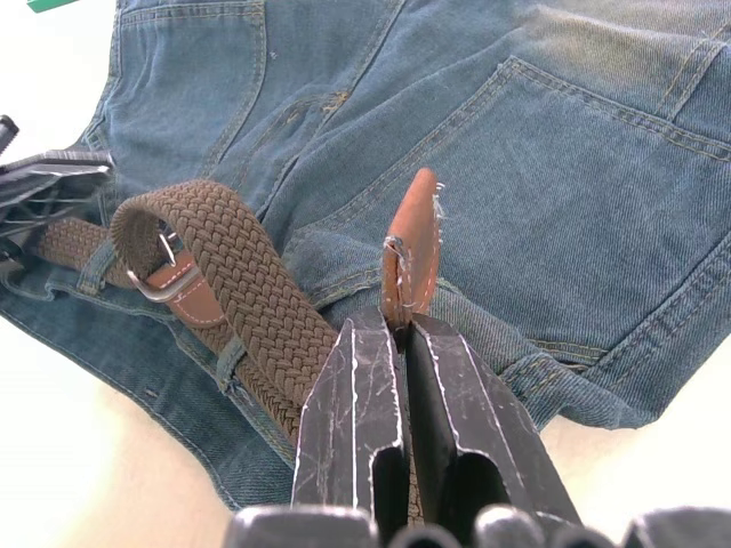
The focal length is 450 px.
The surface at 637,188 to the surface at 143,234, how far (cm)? Around 21.6 centimetres, point to point.
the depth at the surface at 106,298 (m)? 0.233 metres or so.
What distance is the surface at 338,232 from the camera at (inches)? 8.8 inches or so.
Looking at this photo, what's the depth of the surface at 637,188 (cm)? The surface at 637,188 sits about 19.6 centimetres away.
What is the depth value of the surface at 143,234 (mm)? 187 millimetres or so.
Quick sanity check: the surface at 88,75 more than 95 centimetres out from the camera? No.
